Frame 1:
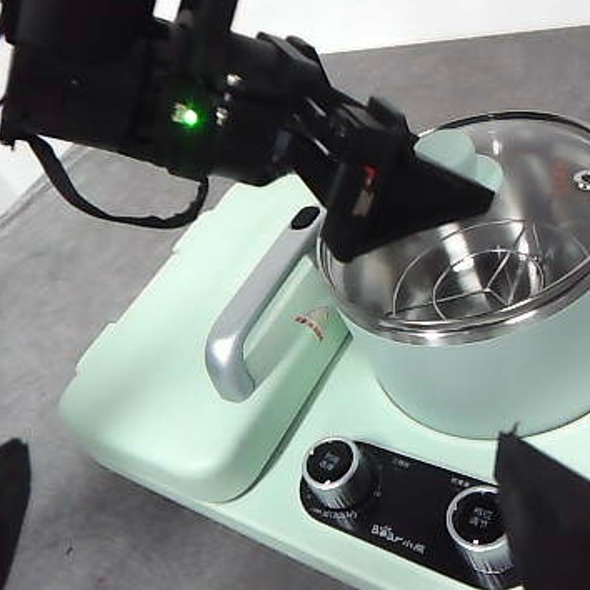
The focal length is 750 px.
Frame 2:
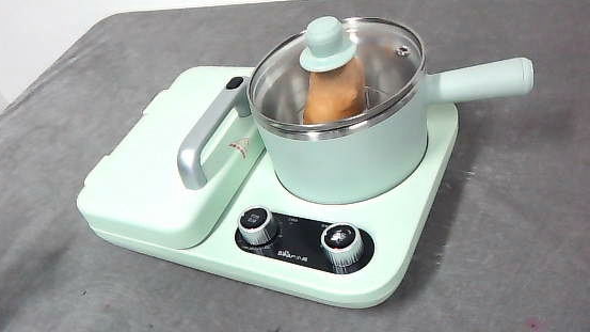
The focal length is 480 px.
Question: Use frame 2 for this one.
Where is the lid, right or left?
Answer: right

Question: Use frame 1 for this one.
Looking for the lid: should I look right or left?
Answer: right

